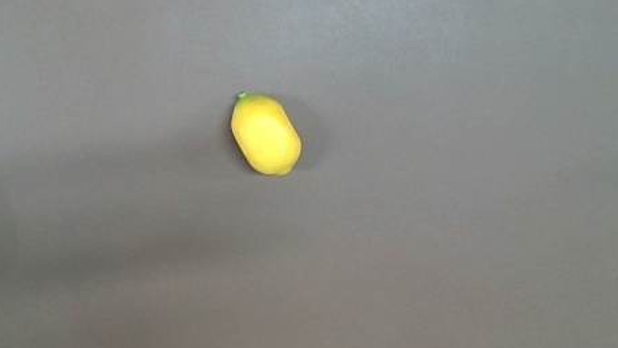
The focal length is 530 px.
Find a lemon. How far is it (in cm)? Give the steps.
Pixel: (264, 132)
Endpoints: (242, 92), (286, 172)
Span in pixels = sqrt((286 - 242)^2 + (172 - 92)^2) = 91 px
Real span ≈ 9.1 cm
Depth = focal length * real span / span in pixels = 530 * 9.1 / 91 = 53.0 cm
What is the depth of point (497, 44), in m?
0.535
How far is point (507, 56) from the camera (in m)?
0.539
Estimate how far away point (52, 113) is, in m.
0.564
